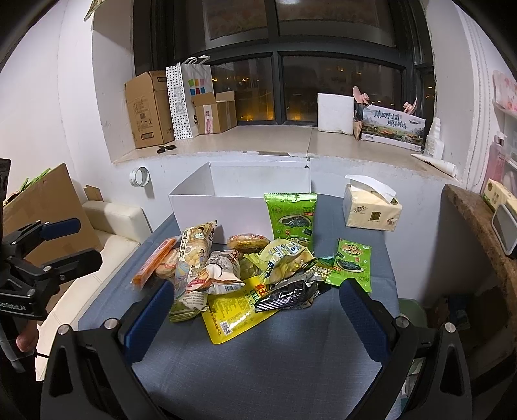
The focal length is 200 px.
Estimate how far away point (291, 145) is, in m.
0.586
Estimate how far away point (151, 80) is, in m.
0.635
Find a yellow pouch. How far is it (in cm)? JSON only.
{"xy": [236, 310], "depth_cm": 27.7}
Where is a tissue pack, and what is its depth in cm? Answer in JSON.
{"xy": [371, 210], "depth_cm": 39.1}
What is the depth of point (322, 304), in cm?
28.8
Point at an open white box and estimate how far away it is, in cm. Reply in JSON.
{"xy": [226, 206], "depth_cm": 36.3}
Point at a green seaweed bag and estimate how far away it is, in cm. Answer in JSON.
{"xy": [290, 216], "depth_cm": 31.0}
